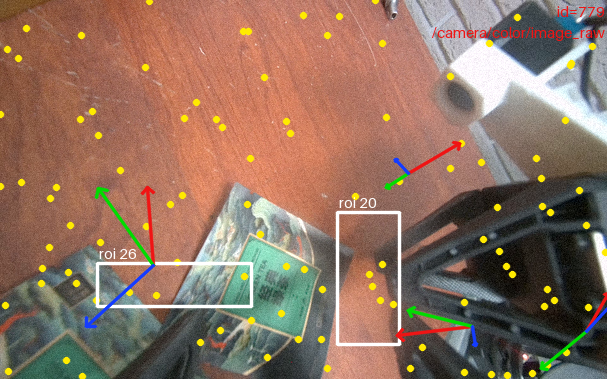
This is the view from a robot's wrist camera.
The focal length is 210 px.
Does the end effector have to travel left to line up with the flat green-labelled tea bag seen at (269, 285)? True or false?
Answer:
true
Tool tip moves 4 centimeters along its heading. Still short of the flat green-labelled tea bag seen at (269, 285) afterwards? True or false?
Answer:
false
